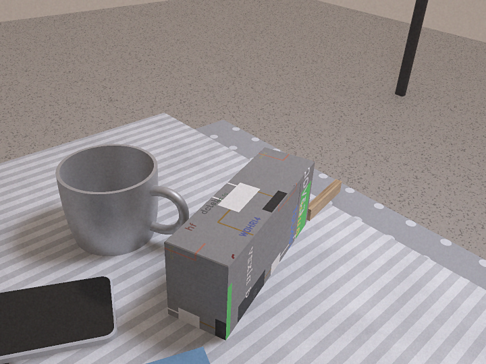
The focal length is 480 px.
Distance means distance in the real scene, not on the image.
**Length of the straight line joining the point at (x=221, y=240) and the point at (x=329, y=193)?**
about 223 millimetres

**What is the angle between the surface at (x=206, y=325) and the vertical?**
about 0°

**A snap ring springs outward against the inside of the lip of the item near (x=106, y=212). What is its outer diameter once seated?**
about 88 millimetres

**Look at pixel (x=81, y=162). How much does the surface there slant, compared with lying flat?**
about 89°

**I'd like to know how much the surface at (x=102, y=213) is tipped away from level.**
about 89°

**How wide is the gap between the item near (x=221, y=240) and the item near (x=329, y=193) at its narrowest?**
about 8 millimetres

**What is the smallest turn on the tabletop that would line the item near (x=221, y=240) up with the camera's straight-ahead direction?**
about 26°

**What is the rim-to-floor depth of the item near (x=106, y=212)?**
about 75 millimetres

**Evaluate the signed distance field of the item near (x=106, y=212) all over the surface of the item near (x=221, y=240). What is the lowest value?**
about 30 millimetres

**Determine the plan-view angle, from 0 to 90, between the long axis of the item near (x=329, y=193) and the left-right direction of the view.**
about 54°

